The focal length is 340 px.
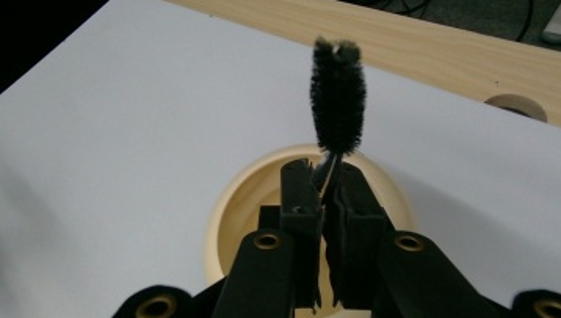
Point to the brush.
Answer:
(336, 107)

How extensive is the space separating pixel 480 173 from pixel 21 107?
52.5cm

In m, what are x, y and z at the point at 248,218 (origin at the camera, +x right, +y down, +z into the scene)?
(-0.017, 0.032, 0.185)

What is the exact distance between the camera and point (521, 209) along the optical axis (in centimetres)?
22.2

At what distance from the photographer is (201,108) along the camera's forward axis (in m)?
0.346

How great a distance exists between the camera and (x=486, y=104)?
29.1cm

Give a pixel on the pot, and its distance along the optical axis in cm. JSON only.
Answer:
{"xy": [228, 209], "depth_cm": 16.8}

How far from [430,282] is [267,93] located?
0.940 feet

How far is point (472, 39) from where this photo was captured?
1.078 feet

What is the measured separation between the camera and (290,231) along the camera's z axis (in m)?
0.079

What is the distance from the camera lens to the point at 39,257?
12.29 inches

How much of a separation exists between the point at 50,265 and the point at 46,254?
1.4cm

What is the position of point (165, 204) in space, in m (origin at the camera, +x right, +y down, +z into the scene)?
(-0.101, 0.040, 0.300)

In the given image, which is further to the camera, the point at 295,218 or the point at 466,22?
the point at 466,22

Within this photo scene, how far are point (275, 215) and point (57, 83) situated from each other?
47.2 centimetres

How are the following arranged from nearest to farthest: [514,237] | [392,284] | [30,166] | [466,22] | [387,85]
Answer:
[392,284]
[514,237]
[387,85]
[30,166]
[466,22]

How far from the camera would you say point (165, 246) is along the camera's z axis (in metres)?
0.279

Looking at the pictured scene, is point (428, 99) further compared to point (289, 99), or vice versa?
point (289, 99)

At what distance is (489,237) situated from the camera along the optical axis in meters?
0.219
